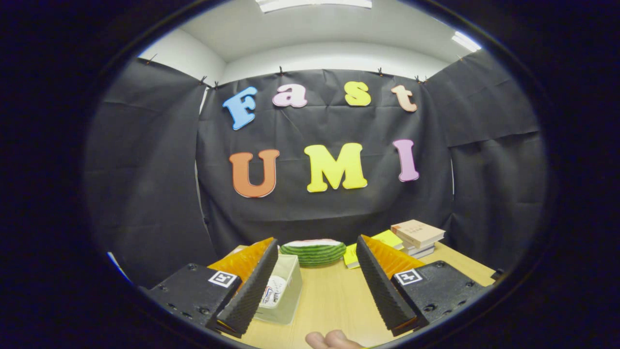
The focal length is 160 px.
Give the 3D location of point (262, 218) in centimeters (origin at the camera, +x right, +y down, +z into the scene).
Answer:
(-28.9, 30.3, 87.7)

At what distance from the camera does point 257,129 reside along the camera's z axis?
3.185 ft

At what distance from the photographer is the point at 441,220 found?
31.14 inches

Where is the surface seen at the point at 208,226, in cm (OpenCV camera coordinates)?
(-74.2, 42.9, 90.1)

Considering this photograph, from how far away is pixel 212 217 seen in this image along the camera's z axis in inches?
35.44

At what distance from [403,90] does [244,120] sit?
49.76 inches

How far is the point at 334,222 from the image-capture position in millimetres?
854

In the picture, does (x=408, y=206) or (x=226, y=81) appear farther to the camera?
(x=226, y=81)

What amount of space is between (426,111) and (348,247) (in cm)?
124.0

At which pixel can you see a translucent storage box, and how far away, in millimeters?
[283,291], 265 millimeters

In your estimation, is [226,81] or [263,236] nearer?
[263,236]

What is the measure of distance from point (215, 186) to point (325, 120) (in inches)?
34.65

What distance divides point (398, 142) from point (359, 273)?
2.924ft

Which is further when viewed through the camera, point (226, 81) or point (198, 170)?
point (226, 81)

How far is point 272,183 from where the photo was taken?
91.7 cm

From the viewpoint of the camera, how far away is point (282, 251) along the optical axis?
0.594 meters

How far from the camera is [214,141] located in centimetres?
96.1

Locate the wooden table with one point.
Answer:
(334, 296)

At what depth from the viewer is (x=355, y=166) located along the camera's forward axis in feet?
2.961
